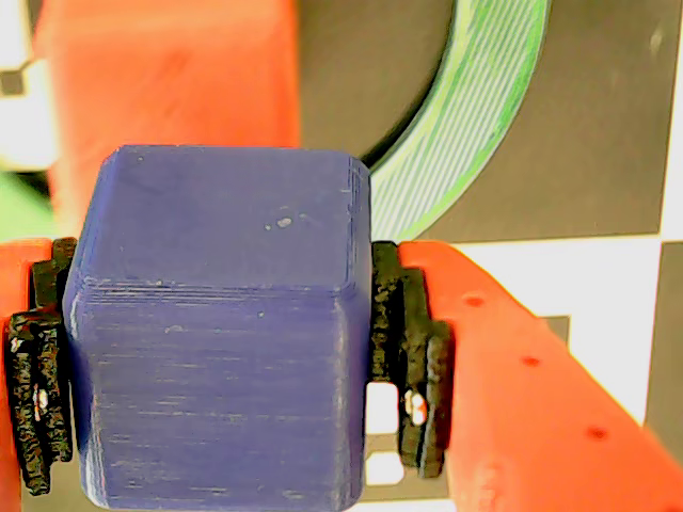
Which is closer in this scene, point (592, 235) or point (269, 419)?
point (269, 419)

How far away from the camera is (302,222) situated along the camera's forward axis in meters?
0.113

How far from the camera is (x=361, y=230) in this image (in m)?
0.116

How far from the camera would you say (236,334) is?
104 mm

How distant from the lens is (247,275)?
105mm

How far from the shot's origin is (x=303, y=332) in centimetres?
10.4

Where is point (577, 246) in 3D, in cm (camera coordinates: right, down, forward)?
(7.6, -0.1, 24.9)

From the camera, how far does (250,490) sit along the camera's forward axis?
0.111 meters

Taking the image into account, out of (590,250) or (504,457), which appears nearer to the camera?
(504,457)

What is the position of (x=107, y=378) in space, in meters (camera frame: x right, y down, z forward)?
(-0.039, 0.019, 0.104)

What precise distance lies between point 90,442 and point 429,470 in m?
0.054

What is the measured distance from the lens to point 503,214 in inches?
9.61

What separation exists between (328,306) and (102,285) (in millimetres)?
33

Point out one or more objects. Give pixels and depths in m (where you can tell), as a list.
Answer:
- green circle (470,117)
- blue cube (220,332): 0.104 m

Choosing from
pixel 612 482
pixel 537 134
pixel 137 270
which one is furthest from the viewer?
pixel 537 134

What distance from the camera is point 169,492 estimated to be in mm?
110

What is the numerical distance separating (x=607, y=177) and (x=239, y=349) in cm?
17.5

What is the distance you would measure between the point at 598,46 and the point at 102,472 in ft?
0.632
